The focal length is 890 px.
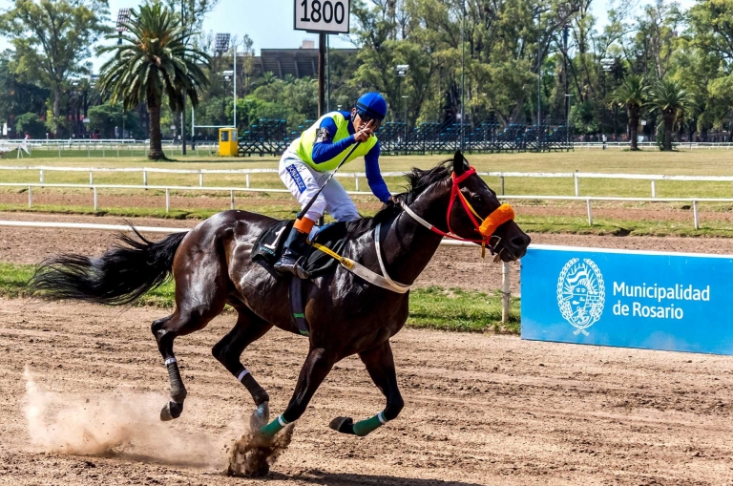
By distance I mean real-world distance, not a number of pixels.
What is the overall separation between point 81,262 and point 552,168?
106 feet

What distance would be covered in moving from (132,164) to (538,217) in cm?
2449

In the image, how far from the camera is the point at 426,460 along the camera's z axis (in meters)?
5.45

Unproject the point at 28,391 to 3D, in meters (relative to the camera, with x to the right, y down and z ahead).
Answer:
(-2.56, 1.13, 6.77)

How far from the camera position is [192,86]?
141 ft

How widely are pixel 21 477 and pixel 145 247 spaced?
2.13 meters

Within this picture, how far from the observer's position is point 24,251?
14690 millimetres

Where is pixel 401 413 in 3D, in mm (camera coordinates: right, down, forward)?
(252, 1235, 6465)

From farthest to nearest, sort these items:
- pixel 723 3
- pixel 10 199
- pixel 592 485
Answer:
pixel 723 3 → pixel 10 199 → pixel 592 485

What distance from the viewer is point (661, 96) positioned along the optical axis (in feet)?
186

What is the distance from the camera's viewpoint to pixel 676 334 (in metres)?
8.46

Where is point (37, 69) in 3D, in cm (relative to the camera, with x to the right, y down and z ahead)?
(-2894, -1529, 7888)

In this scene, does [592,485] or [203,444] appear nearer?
[592,485]

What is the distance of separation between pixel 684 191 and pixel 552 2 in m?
50.0

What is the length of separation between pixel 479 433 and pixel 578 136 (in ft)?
251

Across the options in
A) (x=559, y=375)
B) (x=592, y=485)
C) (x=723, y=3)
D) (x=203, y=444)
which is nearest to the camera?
(x=592, y=485)

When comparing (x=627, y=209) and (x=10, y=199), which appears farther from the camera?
(x=10, y=199)

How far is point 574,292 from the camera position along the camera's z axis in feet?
29.4

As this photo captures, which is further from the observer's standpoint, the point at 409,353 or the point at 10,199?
the point at 10,199

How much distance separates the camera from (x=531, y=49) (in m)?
72.3

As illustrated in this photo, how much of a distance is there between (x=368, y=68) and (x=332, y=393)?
64.6 metres

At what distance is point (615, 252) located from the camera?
8.64 m

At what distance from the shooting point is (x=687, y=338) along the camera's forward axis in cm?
843
